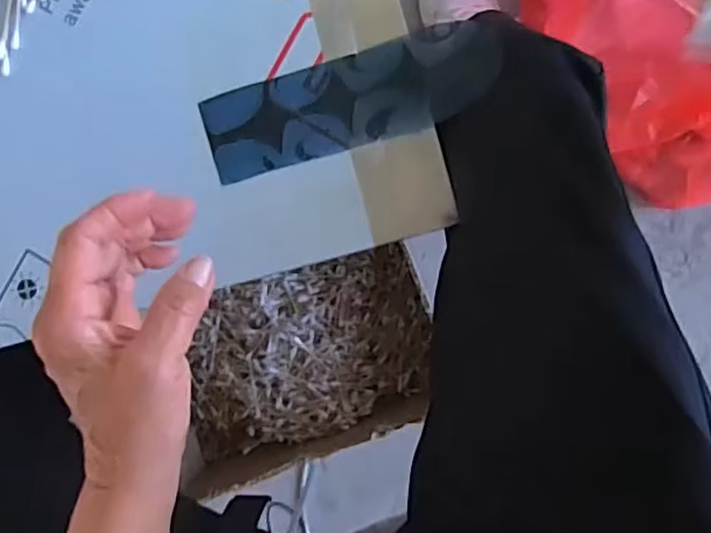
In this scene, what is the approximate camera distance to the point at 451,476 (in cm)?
42.2

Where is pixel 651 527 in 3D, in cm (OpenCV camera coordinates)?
(16.1, 14.0, 38.9)

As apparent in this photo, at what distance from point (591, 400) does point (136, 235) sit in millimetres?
276

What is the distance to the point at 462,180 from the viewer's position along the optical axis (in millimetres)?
416

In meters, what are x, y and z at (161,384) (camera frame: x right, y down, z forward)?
(-0.082, 0.048, 0.282)

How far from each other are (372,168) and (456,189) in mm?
55

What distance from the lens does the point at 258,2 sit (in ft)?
1.379

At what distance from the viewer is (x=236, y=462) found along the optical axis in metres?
0.817

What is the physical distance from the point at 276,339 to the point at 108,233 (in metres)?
0.518

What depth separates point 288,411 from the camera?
814 millimetres

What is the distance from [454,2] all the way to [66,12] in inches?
19.67

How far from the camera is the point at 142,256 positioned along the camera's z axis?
351 millimetres

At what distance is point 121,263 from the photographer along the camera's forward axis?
33.0cm

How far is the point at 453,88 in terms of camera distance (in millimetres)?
408

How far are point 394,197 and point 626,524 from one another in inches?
8.96

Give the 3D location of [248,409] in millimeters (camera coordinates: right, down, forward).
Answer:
(-134, 172, 834)

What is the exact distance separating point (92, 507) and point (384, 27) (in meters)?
0.318

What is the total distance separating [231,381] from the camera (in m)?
0.844
